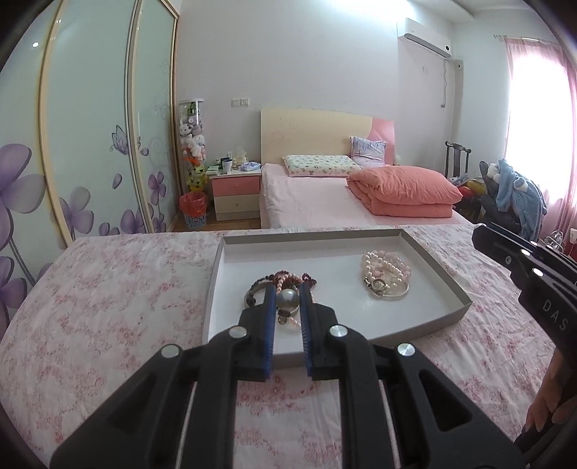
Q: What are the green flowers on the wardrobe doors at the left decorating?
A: The flowers on the wardrobe doors are purple, not green, and they decorate its pale panels.
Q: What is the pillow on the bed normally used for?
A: Resting the head while sleeping
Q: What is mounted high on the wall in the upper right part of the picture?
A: An air conditioner
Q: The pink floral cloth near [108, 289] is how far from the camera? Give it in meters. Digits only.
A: 0.26
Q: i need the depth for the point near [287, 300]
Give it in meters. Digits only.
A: 0.12
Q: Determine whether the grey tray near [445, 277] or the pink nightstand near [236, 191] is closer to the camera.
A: grey tray
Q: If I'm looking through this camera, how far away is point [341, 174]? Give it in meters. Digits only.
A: 1.83
